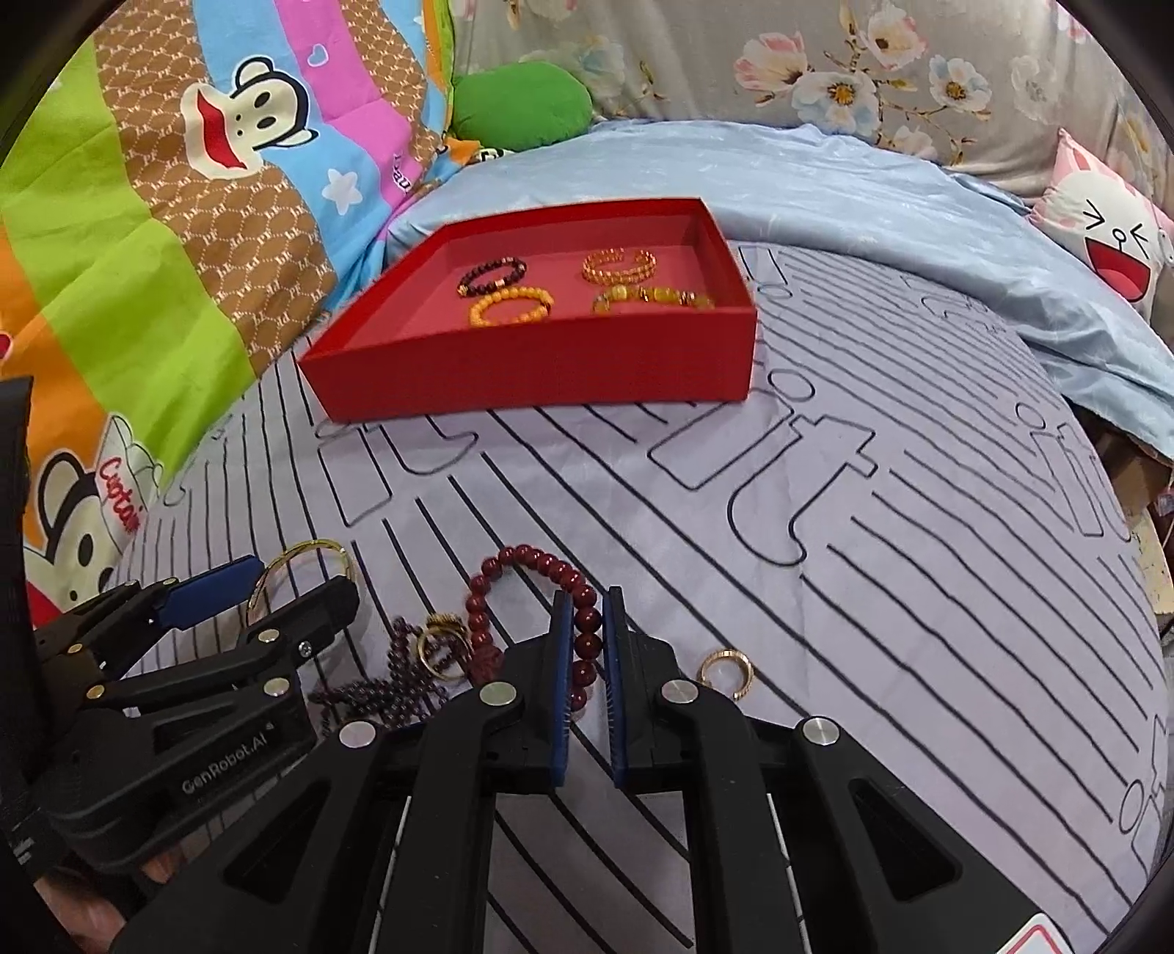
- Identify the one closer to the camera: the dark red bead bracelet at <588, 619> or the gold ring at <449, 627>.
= dark red bead bracelet
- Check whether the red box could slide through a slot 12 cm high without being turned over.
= yep
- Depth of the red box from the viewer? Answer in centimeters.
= 19.9
